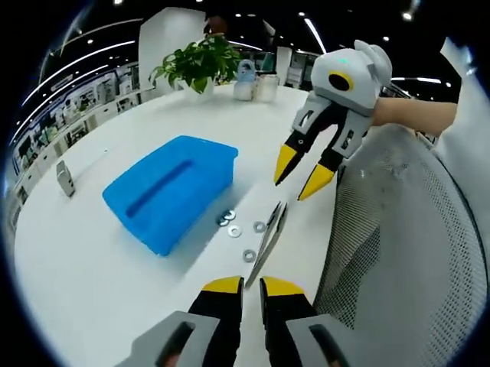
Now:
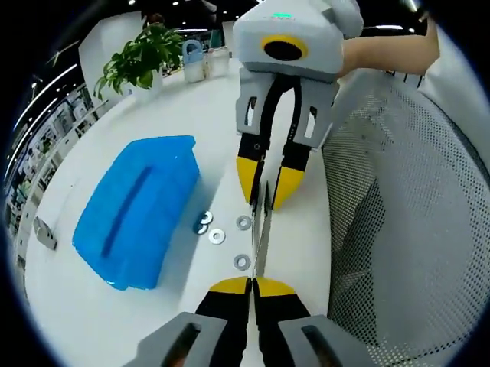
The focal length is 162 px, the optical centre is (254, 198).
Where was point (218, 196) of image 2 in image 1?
[244, 201]
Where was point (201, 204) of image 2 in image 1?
[228, 204]
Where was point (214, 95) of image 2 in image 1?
[258, 118]
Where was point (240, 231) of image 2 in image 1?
[255, 232]
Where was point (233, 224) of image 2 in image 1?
[250, 225]
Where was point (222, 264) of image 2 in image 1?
[232, 252]
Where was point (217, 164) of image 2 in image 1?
[249, 177]
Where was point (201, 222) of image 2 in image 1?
[225, 217]
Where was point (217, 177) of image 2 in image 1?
[247, 188]
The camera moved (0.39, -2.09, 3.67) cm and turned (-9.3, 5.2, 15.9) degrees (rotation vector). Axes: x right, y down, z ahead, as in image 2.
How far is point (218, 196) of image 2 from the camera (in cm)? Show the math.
Same point in image 1: (244, 201)
Lens distortion: small
Without the rotation = (244, 201) rotated by (9.3, -5.2, -15.9) degrees = (227, 180)
Shift in y = 180 − 196 = -16 px
Pixels from centre = 180 − 198 = -18 px
Depth = (focal length × move down − pixels from centre × move ahead) / shift = (162 × (-2.09) − (-18) × 3.67) / (-16) = (-338.58 − (-66.06)) / (-16) = -272.52 / (-16) = 17.0 cm
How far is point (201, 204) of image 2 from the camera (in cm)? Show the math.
Same point in image 1: (228, 204)
Lens distortion: small
Without the rotation = (228, 204) rotated by (9.3, -5.2, -15.9) degrees = (212, 187)
Shift in y = 187 − 204 = -17 px
Pixels from centre = 187 − 198 = -11 px
Depth = (focal length × move down − pixels from centre × move ahead) / shift = (162 × (-2.09) − (-11) × 3.67) / (-17) = (-338.58 − (-40.37)) / (-17) = -298.21 / (-17) = 17.5 cm
